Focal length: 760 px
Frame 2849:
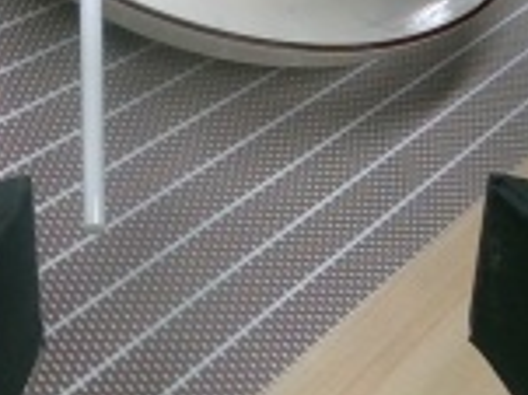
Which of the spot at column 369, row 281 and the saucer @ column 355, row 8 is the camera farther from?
The saucer @ column 355, row 8 is the farther one.
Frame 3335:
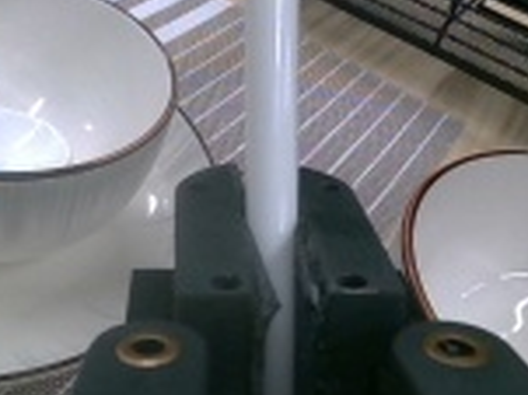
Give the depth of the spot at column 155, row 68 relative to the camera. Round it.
10 inches or so.
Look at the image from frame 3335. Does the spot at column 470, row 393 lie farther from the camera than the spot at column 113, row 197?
no
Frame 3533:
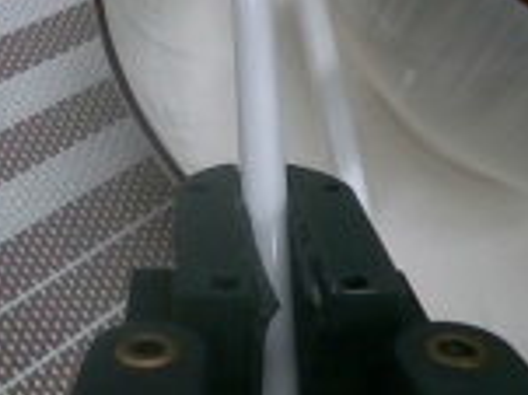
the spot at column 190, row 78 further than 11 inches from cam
no
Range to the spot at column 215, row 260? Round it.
That's 3 inches.
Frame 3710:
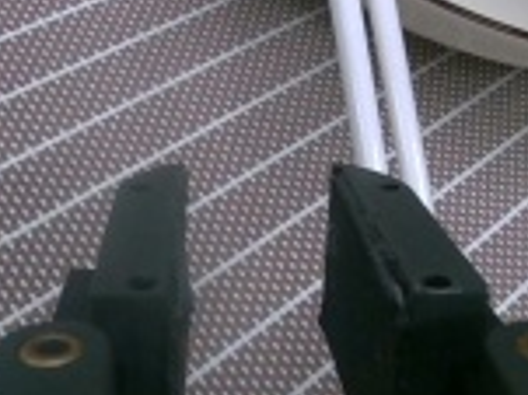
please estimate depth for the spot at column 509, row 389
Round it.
Looks like 3 inches.
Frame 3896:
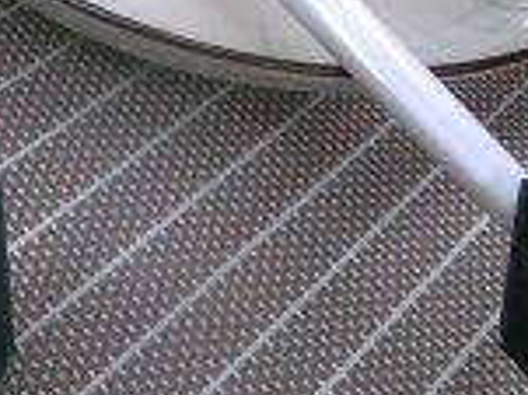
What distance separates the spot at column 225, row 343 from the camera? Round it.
Roughly 5 inches.
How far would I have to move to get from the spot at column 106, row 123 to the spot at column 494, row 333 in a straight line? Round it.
I'd say 3 inches.
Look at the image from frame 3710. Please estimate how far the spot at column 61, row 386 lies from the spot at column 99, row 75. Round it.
Close to 4 inches.
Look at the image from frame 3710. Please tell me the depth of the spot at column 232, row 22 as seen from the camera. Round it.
About 7 inches.
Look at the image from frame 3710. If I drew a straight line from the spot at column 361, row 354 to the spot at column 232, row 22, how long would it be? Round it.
Estimated: 4 inches.
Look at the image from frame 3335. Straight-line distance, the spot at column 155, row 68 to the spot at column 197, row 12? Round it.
roughly 8 inches
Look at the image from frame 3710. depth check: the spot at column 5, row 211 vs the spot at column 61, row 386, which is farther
Looks like the spot at column 5, row 211.
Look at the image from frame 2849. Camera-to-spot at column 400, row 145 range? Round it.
It's 9 inches away.
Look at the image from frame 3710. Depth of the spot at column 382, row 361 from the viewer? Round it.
Its depth is about 3 inches.
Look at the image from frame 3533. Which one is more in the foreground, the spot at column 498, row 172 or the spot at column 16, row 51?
The nearer one is the spot at column 498, row 172.
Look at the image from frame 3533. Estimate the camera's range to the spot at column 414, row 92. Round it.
It's about 5 inches away.
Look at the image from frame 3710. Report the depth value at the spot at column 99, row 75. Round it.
Close to 6 inches.
